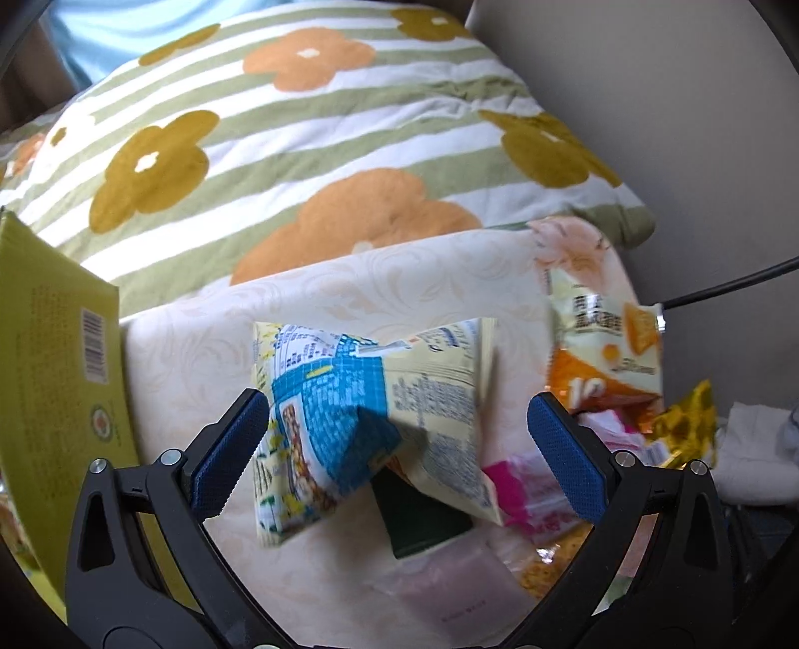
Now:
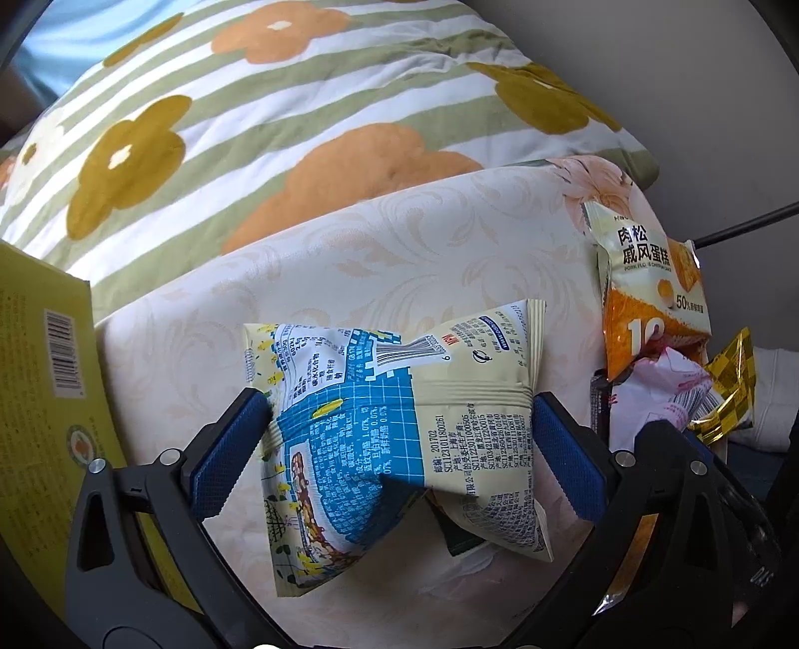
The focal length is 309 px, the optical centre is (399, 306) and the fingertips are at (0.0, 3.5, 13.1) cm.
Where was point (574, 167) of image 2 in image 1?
[551, 231]
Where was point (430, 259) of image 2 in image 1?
[403, 311]
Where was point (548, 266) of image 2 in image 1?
[508, 322]
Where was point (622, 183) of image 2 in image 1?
[598, 247]
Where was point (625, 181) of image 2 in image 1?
[602, 245]
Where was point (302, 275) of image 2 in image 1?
[298, 312]
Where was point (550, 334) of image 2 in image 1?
[501, 379]
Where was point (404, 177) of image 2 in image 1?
[403, 223]
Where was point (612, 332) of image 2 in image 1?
[556, 387]
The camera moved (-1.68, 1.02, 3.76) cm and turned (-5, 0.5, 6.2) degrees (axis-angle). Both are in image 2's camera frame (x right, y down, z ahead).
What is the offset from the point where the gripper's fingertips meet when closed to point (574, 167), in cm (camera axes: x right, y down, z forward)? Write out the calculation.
Match in image 1: (551, 231)
Lens distortion: too large to triangulate
Depth by eye ≈ 19.9 cm
Right of the camera ≈ 13.9 cm
Down from the camera ≈ -11.1 cm
From the fingertips = (right, down, depth) - fingertips = (13.9, -11.1, 19.9) - (0.0, 3.5, 13.1) = (13.9, -14.6, 6.8) cm
Between the fingers? no
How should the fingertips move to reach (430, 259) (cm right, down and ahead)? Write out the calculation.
Match in image 1: (403, 311)
Lens distortion: small
Without the rotation = (403, 311) rotated by (5, -0.5, -6.2) degrees = (399, 284)
Shift in x = 399 - 430 = -31 px
Pixels from centre = 399 - 399 = 0 px
Depth = (focal length × move right - pixels from centre × move ahead) / shift = (309 × (-1.68) - 0 × 3.76) / (-31) = (-519.12 - 0) / (-31) = -519.12 / (-31) = 16.7 cm
Right of the camera = (x - centre x) × depth / focal length = (430 - 399) × 16.7 / 309 = 1.7 cm
Down from the camera = (y - centre y) × depth / focal length = (259 - 306) × 16.7 / 309 = -2.5 cm
From the fingertips = (right, down, depth) - fingertips = (1.7, -2.5, 16.7) - (0.0, 3.5, 13.1) = (1.7, -6.0, 3.6) cm
Between the fingers? no
